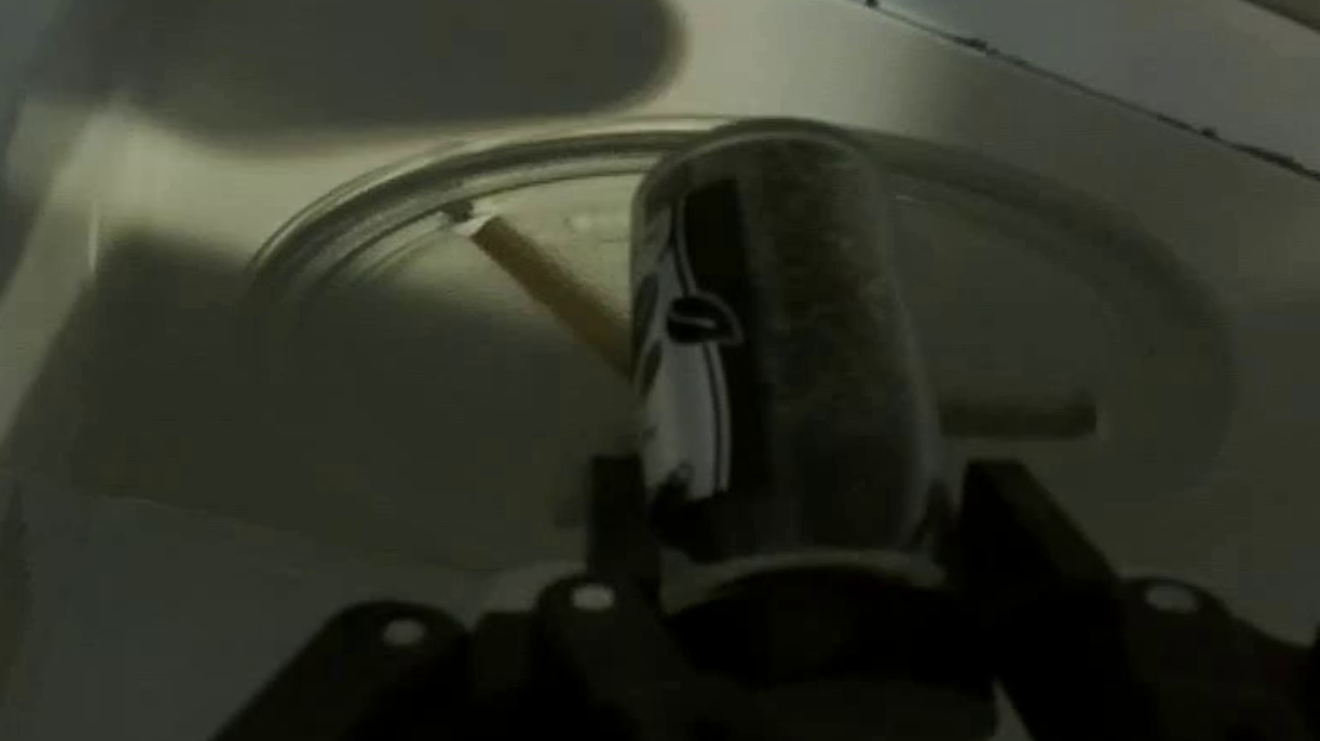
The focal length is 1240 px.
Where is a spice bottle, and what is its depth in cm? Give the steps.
Location: (813, 331)
Edges: (634, 354), (913, 332)
Size in the image = √((913 − 634)² + (354 − 332)²) = 280 px
True size ≈ 4.0 cm
Depth = focal length × true size ÷ size in the image = 1240 × 4.0 ÷ 280 = 17.7 cm
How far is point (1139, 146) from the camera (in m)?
0.254
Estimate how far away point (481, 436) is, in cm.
41.3
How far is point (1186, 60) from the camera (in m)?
0.250
